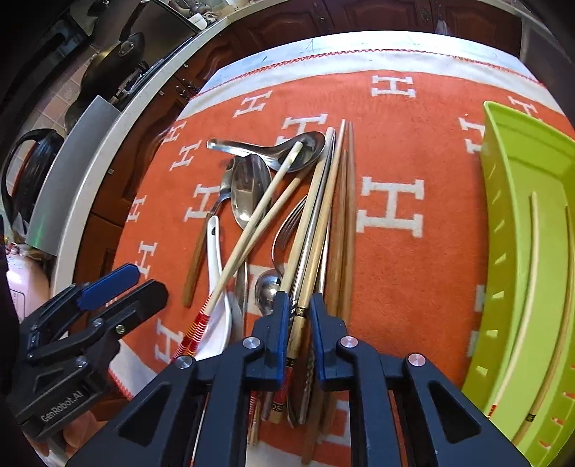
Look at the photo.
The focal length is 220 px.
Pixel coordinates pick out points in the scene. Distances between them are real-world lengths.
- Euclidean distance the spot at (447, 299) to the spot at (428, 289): 1.4 centimeters.
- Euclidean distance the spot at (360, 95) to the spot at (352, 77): 4.6 centimeters.
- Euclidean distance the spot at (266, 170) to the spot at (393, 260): 11.6 centimeters.
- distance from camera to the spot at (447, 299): 10.9 centimeters.
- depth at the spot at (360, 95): 18.1 centimeters.
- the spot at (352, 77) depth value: 19.6 centimeters.
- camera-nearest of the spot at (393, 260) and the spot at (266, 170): The spot at (393, 260).
